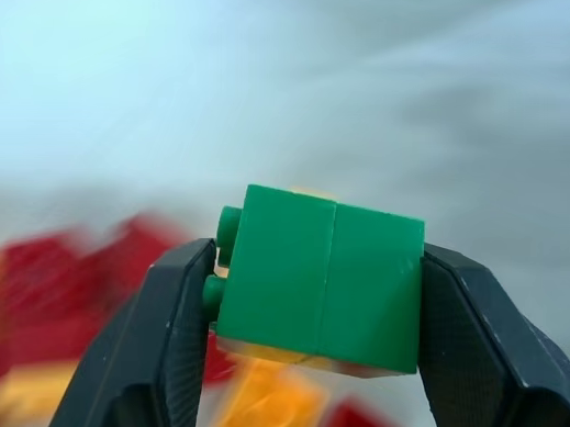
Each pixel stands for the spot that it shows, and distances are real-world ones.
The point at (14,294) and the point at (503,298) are 163 mm apart.
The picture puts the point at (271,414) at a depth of 142 mm.
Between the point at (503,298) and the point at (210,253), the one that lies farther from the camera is the point at (210,253).
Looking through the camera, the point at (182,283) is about 76 mm away.
